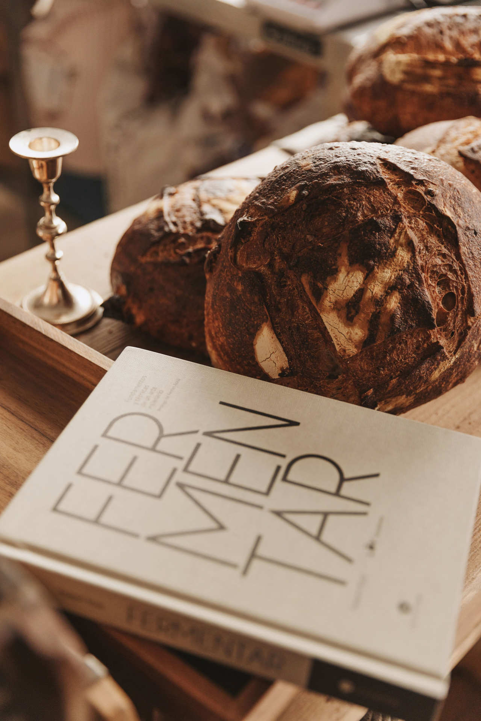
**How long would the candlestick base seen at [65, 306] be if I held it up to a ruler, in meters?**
Around 0.065 m, longest side.

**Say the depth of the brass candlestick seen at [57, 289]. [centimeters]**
Close to 79.3 cm.

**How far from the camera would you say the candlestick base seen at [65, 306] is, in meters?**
Approximately 0.797 m.

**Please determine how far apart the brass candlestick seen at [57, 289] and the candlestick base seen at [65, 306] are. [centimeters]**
The distance is about 1.5 cm.

